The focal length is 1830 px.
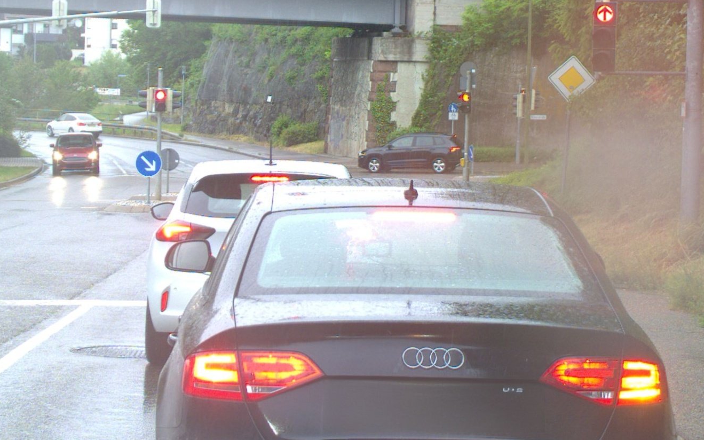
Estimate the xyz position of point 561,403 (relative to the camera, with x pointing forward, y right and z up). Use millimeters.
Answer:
(5577, 636, -555)

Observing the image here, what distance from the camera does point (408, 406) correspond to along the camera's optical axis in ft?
18.3

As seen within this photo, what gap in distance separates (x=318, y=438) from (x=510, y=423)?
59cm

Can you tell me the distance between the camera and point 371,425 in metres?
5.60

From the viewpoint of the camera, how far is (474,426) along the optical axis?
555 centimetres

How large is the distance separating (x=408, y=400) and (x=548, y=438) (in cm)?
44

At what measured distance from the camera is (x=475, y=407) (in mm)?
5557

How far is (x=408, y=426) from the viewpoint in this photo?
5.51 meters

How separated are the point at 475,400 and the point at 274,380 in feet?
2.01

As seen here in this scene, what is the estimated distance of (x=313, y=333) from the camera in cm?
561

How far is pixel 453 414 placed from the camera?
5.58 metres

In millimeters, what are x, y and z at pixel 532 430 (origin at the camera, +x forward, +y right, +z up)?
(5488, 539, -623)

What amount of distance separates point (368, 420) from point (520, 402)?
46cm

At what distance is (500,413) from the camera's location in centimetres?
555

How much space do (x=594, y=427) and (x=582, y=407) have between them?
72mm

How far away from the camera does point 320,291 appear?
5650 mm

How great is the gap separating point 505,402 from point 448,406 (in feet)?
0.57

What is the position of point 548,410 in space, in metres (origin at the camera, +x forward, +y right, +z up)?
(5.58, 0.60, -0.58)
